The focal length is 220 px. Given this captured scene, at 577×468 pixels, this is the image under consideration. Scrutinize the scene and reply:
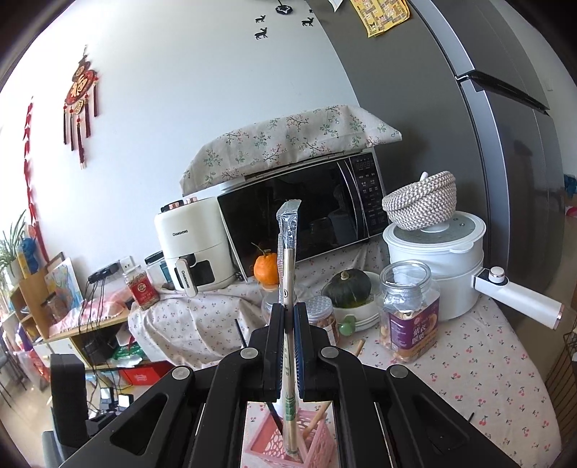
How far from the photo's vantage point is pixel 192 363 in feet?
2.10

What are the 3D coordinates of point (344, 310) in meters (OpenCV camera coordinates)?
(0.107, 0.112, 0.420)

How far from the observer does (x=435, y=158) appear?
50.1 cm

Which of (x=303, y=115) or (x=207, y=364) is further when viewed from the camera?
(x=207, y=364)

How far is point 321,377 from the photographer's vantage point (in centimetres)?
7.0

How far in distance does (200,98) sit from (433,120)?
874mm

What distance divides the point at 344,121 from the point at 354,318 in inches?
18.97

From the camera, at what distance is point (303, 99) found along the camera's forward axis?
0.76 m

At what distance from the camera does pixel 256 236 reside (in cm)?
58.2

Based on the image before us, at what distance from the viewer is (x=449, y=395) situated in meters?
0.22

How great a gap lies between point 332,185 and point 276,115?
1.537ft

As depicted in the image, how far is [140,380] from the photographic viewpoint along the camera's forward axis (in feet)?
2.57

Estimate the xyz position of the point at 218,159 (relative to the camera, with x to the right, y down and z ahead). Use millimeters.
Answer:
(-174, -229, 488)

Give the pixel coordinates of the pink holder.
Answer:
(268, 448)

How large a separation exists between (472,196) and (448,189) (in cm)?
19.0

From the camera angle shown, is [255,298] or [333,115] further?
[255,298]

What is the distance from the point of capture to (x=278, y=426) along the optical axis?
0.22 metres

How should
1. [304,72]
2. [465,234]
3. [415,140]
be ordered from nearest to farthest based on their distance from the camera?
[465,234]
[415,140]
[304,72]
